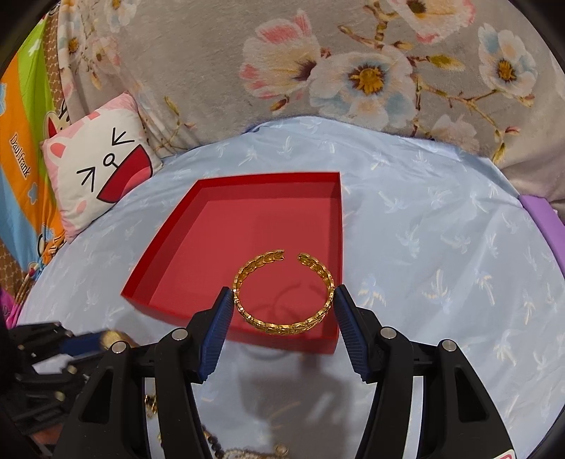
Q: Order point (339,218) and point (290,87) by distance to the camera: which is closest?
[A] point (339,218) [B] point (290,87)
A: A
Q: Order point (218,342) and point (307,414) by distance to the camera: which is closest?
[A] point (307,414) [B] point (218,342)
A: B
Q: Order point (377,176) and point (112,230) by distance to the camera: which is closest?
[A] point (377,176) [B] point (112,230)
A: A
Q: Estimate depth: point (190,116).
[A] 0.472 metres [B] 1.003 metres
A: A
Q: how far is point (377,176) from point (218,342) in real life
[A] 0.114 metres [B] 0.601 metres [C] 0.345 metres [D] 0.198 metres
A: C
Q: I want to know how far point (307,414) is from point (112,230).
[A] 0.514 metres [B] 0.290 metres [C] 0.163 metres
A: A
